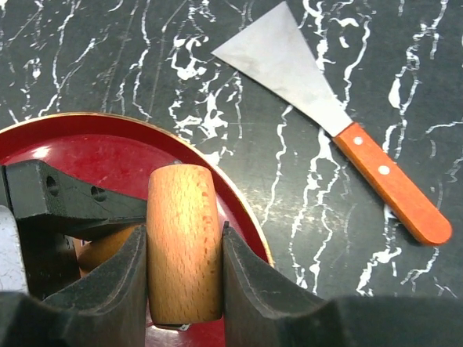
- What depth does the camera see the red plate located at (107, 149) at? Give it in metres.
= 0.286
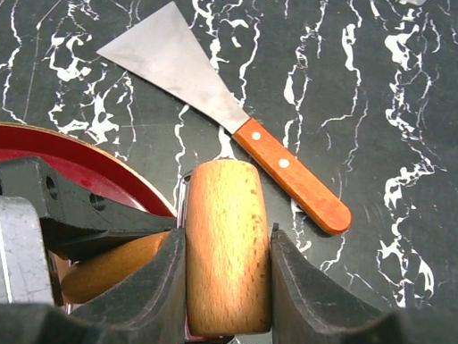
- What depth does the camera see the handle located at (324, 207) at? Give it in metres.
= 0.301
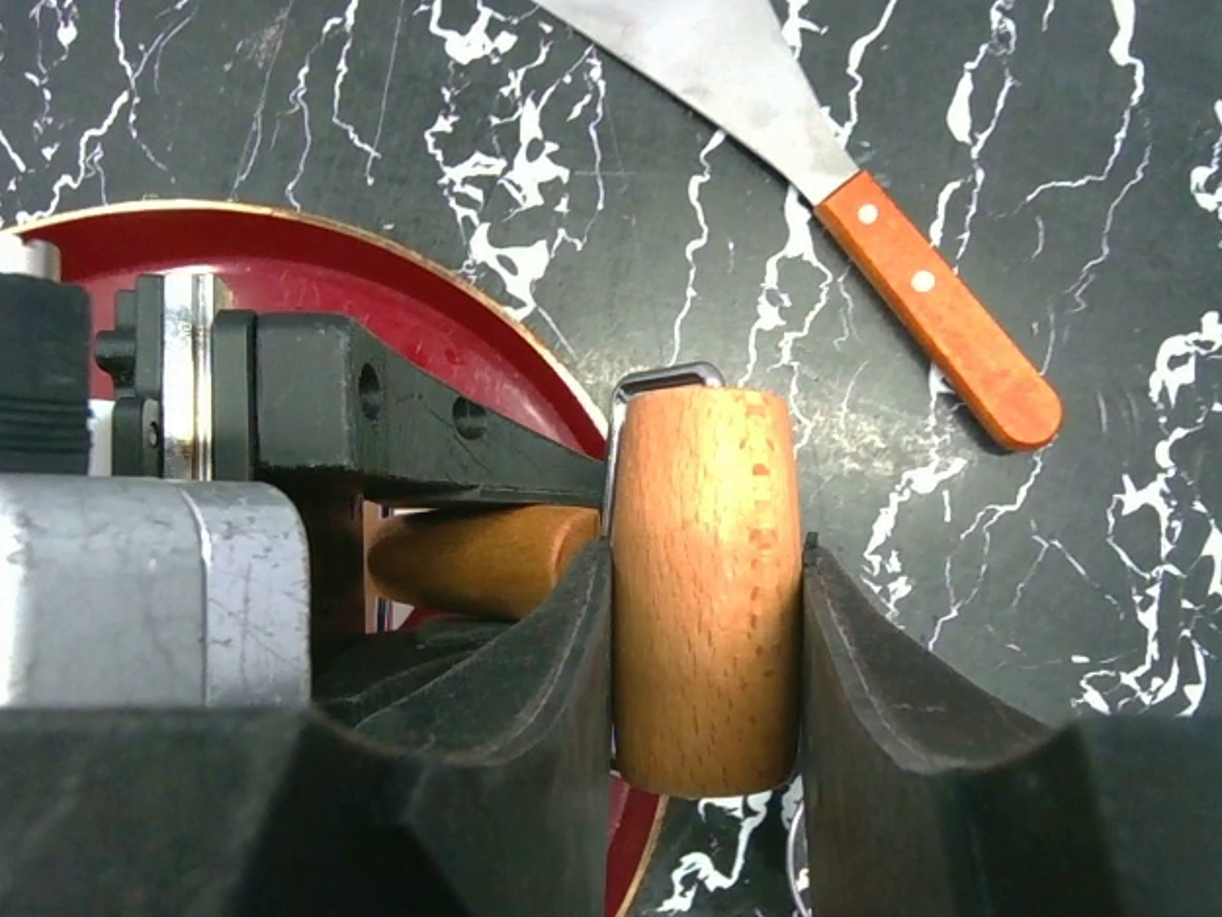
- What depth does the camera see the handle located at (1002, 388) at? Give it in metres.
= 0.294
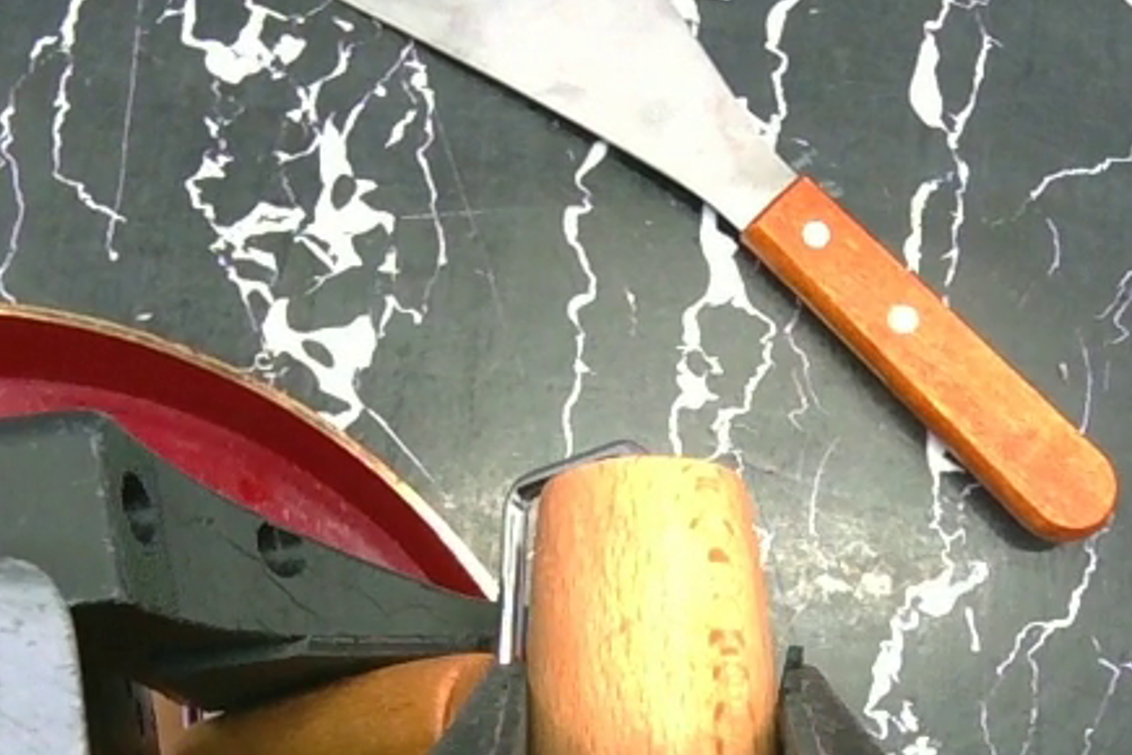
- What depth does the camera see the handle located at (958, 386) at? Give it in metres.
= 0.280
